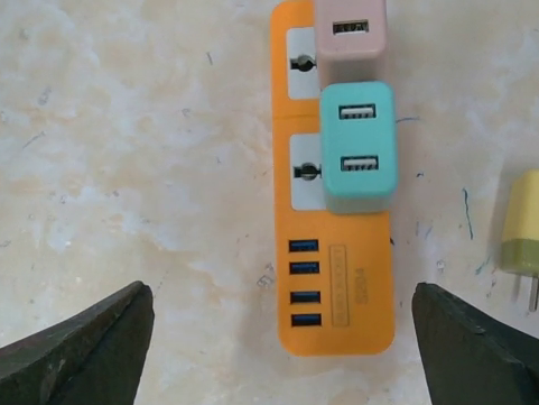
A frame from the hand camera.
How much approach distance remains between the fingertips and the orange power strip?
0.044 m
so is the teal USB plug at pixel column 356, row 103 left of the tool tip or what
No
What distance along the pointing axis separates the jaws from the teal USB plug?
0.057 m
To grab the orange power strip, do I steer left or right?
Right
